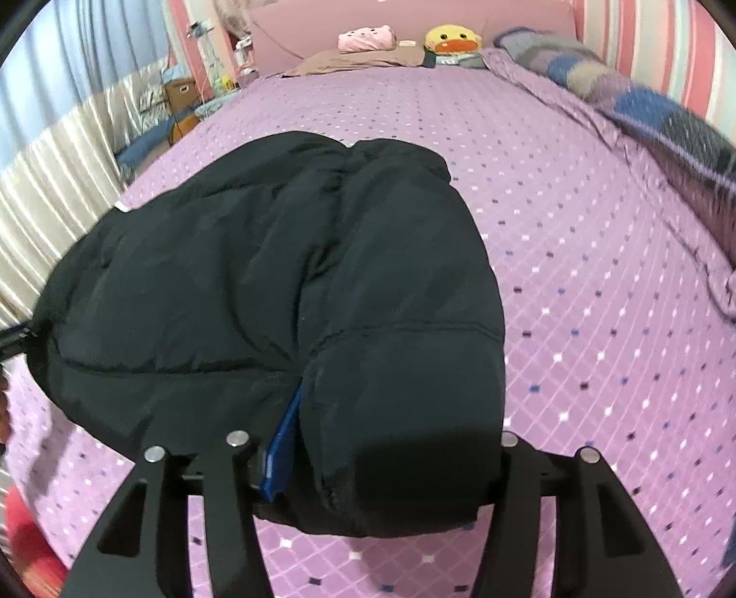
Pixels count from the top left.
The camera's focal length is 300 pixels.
Is the camera closer to pixel (x=292, y=116) than to the brown cloth at (x=361, y=59)? Answer: yep
How far away does pixel (x=284, y=59) sit from the point where this was shot? (in centimeters) Reply in plain English. Answer: 125.2 centimeters, roughly.
Is pixel (x=192, y=93) at a shallower depth than pixel (x=126, y=191)? Answer: nope
What distance separates pixel (x=589, y=357) from the camera? (in centimeters) Reply in plain English. Answer: 19.6 centimeters or so.
For pixel (x=471, y=71) and pixel (x=616, y=309), which is farther from the camera? Reply in plain English. Answer: Probably pixel (x=471, y=71).
